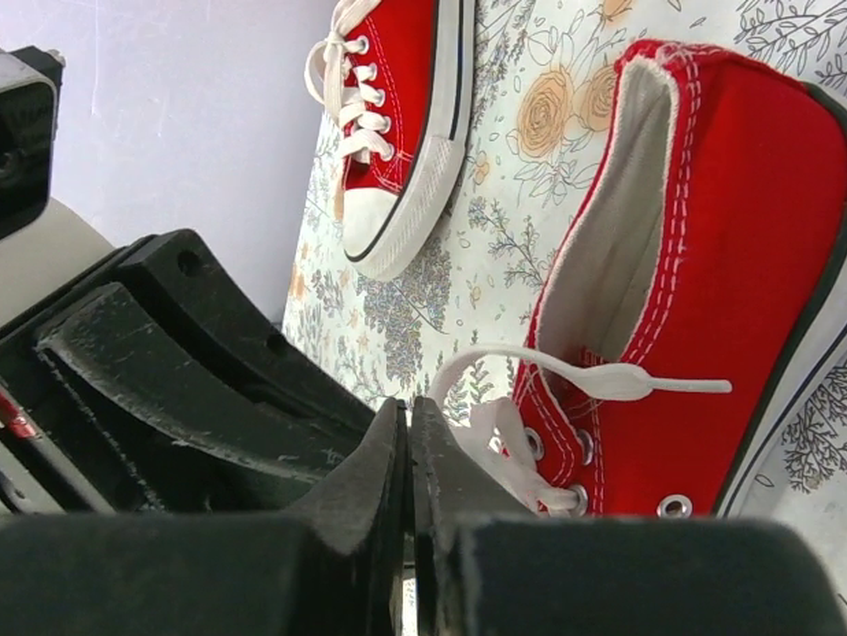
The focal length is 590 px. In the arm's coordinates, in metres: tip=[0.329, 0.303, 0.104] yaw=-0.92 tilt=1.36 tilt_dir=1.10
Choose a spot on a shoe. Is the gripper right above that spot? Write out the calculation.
Shoe: pixel (740, 239)
Spot straight below the gripper: (506, 411)
Gap right in the picture ≈ 0.059 m
Gap up in the picture ≈ 0.033 m
Picture right, in the arm's axes = (cos(yaw), sin(yaw)) = (cos(-0.92), sin(-0.92)) = (0.606, -0.796)
Picture up, in the arm's axes = (-sin(yaw), cos(yaw)) = (0.796, 0.606)
Move = gap right * picture right + gap up * picture up = 0.059 * (0.606, -0.796) + 0.033 * (0.796, 0.606) = (0.062, -0.027) m
New position = tip + move = (0.329, 0.303) + (0.062, -0.027) = (0.391, 0.276) m
Length of the move = sqrt(0.062^2 + (-0.027)^2) = 0.068 m
Lined up (within 0.02 m)? 0.068 >= 0.02, so no
